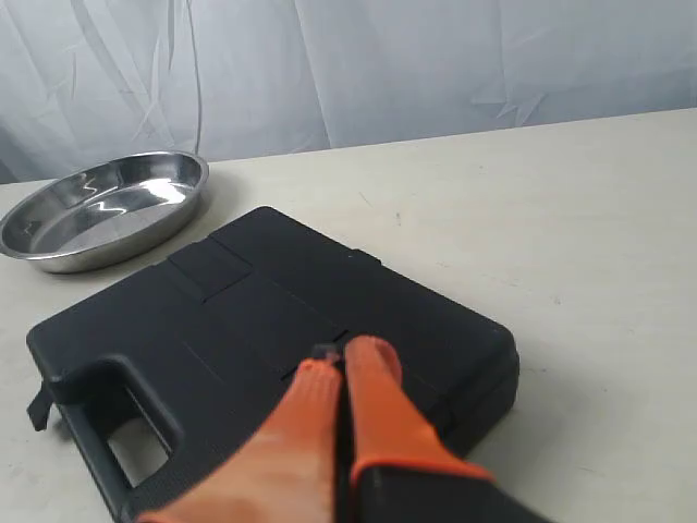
### Checking alignment with the shut case at (272, 294): does the arm go left or right? Use a full sentence.
To reach the shut case at (272, 294), the hand has to go left.

### the depth at the shut case at (272, 294)? Use a full sentence.
The z-distance from the camera to the shut case at (272, 294) is 0.343 m.

